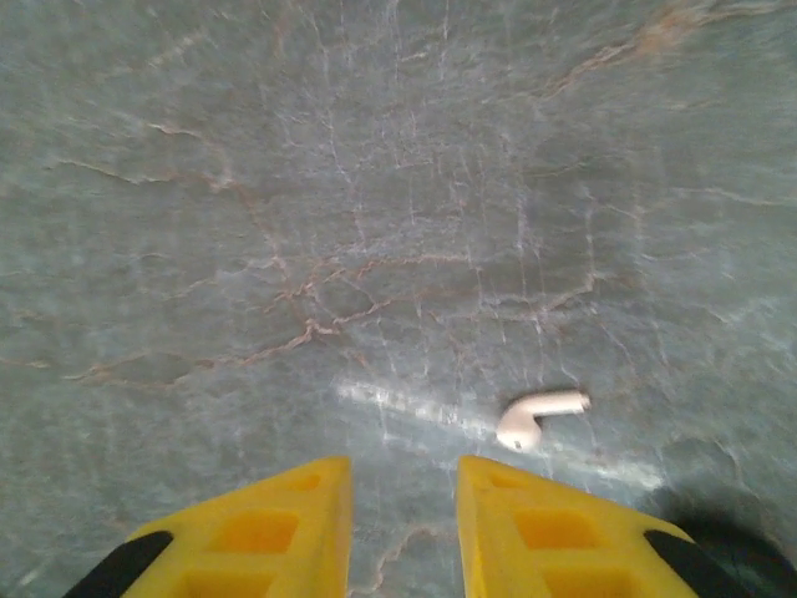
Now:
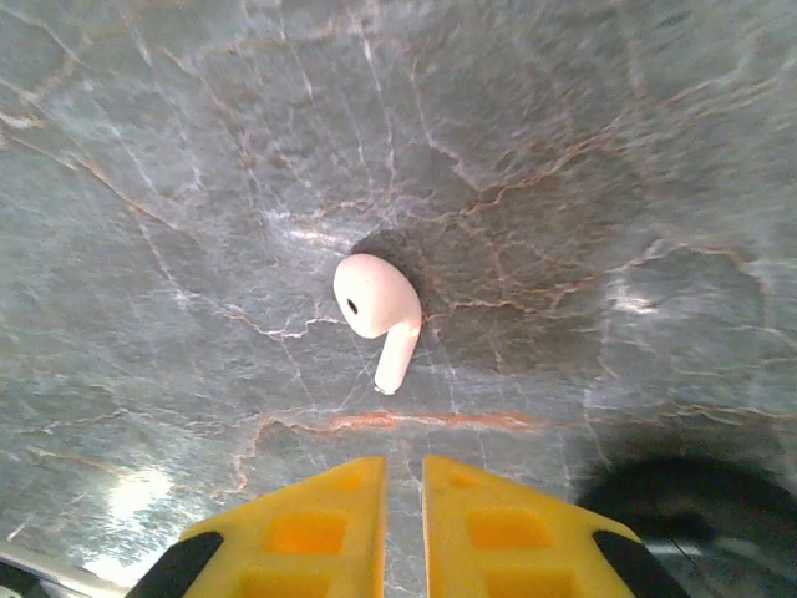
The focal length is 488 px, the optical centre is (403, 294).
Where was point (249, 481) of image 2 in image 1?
[385, 581]
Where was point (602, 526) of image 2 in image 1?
on the gripper
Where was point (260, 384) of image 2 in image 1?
[422, 501]
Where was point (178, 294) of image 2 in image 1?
[385, 435]
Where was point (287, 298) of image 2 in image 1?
[459, 444]
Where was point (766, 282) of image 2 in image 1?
[735, 457]
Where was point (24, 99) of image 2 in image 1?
[334, 320]
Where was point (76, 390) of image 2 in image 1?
hidden
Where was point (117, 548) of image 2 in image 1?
out of view
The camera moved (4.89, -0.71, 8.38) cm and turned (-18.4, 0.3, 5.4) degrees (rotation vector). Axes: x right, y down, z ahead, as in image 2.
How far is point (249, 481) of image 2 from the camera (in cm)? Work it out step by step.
Match in image 1: (385, 581)
Lens distortion: small
Without the rotation = (385, 581) rotated by (18.4, -0.3, -5.4) degrees = (402, 399)
Disparity in x = 402 - 249 = 153 px
Pixels from centre = 402 - 403 = -1 px
Depth = (focal length * move right - pixels from centre * move ahead) / disparity = (488 * 4.89 - (-1) * 8.38) / 153 = (2386.32 - (-8.38)) / 153 = 2394.7 / 153 = 15.7 cm
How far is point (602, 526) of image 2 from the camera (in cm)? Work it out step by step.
Match in image 1: it moves with the camera, so can't triangulate
Depth by eye ≈ 6.5 cm
